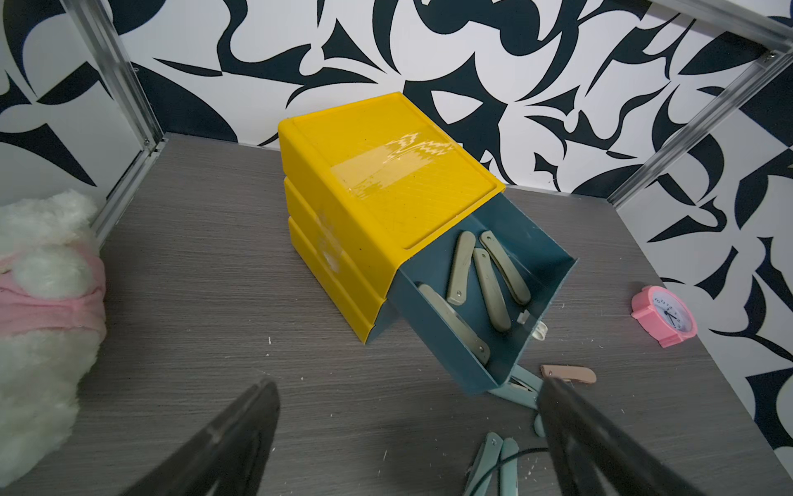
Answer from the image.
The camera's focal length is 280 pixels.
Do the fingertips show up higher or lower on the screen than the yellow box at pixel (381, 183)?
Lower.

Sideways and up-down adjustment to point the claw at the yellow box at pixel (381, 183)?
2.3 cm to the left; 0.7 cm up.

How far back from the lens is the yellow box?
Approx. 28.6 cm.

